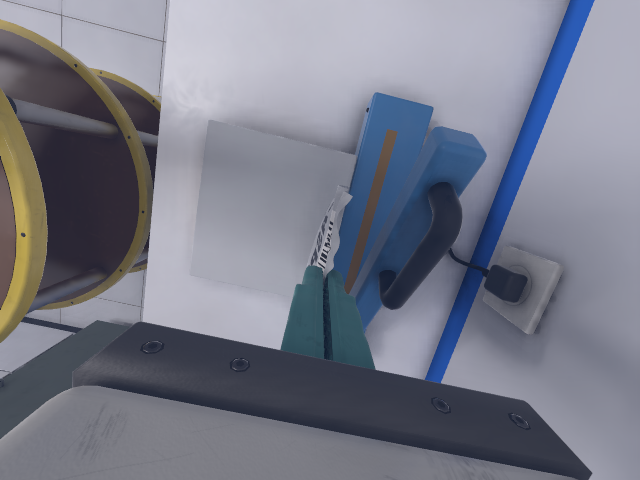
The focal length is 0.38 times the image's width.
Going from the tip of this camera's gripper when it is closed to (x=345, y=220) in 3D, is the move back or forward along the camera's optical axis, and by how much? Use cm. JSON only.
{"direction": "forward", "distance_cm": 18.1}

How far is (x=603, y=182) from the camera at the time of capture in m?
0.26

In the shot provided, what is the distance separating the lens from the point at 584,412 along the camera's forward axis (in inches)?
9.03

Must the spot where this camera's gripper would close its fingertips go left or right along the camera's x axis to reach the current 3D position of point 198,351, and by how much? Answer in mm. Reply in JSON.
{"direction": "left", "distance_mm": 30}

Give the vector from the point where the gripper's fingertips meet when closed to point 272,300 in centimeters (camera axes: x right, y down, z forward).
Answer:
(-8.2, 7.3, 26.4)

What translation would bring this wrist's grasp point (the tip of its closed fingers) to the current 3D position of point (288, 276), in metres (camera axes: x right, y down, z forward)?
(-0.047, 0.023, 0.201)

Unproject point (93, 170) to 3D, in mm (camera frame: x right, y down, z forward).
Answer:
(-453, -139, 523)

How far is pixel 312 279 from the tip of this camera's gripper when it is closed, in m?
0.03

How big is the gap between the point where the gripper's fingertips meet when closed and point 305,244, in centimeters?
19.2

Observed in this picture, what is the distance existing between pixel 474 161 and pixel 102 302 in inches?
67.39

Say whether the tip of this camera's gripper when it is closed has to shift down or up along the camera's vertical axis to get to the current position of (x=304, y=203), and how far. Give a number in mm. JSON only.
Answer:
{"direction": "up", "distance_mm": 81}

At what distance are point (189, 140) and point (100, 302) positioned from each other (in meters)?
1.39

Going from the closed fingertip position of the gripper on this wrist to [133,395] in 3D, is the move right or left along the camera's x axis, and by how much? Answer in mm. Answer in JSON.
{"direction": "left", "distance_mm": 36}

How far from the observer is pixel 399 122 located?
33.5cm

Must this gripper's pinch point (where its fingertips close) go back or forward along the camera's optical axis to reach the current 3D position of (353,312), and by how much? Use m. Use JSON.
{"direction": "back", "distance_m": 0.058}

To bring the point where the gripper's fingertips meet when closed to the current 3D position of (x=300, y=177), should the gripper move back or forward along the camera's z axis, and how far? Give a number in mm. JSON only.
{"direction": "forward", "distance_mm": 168}

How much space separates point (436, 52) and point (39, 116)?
559 millimetres

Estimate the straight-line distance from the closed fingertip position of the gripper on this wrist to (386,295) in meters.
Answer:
0.05

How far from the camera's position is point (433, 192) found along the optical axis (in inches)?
6.25

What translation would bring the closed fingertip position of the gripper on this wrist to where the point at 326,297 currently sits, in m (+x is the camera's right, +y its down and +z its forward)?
(0.003, 0.000, -0.043)
